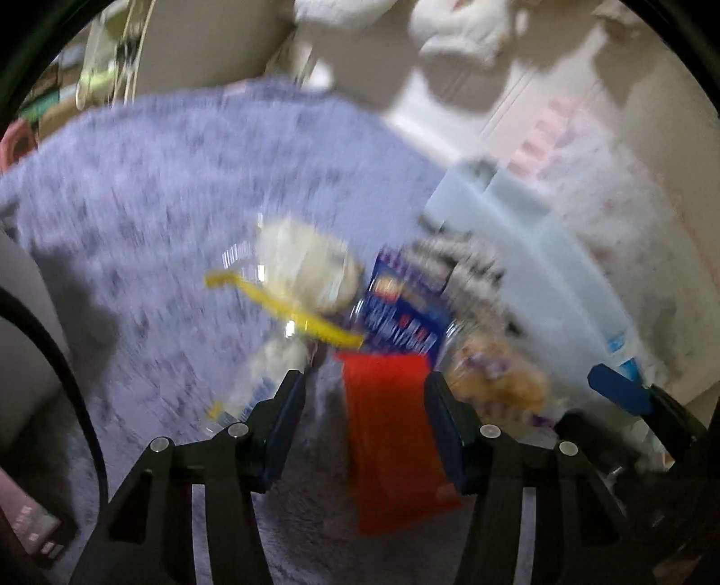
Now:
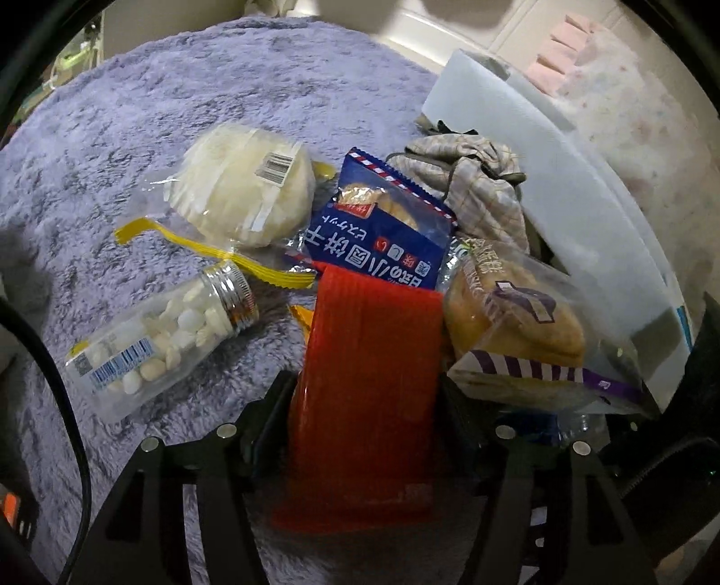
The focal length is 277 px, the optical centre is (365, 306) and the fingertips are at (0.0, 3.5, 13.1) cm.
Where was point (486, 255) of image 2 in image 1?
[473, 332]
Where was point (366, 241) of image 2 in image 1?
[394, 317]
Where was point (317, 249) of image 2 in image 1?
[363, 320]
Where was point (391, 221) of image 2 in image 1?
[411, 306]
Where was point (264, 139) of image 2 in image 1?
[322, 235]
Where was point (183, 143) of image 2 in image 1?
[238, 220]
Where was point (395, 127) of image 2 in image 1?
[405, 220]
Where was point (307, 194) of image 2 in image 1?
[355, 279]
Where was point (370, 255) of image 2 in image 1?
[395, 328]
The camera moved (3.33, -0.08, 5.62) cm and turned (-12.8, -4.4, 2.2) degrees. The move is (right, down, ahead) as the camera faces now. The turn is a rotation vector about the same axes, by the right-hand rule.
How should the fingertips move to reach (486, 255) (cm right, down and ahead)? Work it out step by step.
In image 1: (473, 332)
Lens distortion: too large to triangulate
Depth ≈ 12.7 cm
Right of the camera ≈ 6.0 cm
Down from the camera ≈ -2.5 cm
Offset = (right, down, depth) - fingertips = (6.0, -2.5, 12.7) - (0.0, 3.5, 13.1) = (6.0, -6.0, -0.4) cm
Would closing now pinch that exact spot? no
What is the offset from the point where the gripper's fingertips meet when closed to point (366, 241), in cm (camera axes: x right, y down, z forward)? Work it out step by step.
In image 1: (394, 317)
Lens distortion: small
Without the rotation = (394, 317) rotated by (12.8, 4.4, -2.2) degrees = (416, 253)
Parallax in x = 416 - 366 = 50 px
Pixels from centre = 416 - 365 = 51 px
Depth = (focal length · move right - pixels from centre · move ahead) / parallax = (277 · 3.33 - 51 · 5.62) / 50 = (922.41 - 286.62) / 50 = 635.79 / 50 = 12.7 cm
Right of the camera = (x - centre x) · depth / focal length = (366 - 365) · 12.7 / 277 = 0.0 cm
Down from the camera = (y - centre y) · depth / focal length = (241 - 306) · 12.7 / 277 = -3.0 cm
Offset = (right, down, depth) - fingertips = (0.0, -3.0, 12.7) - (0.0, 3.5, 13.1) = (0.0, -6.5, -0.4) cm
Would closing now pinch that exact spot? no
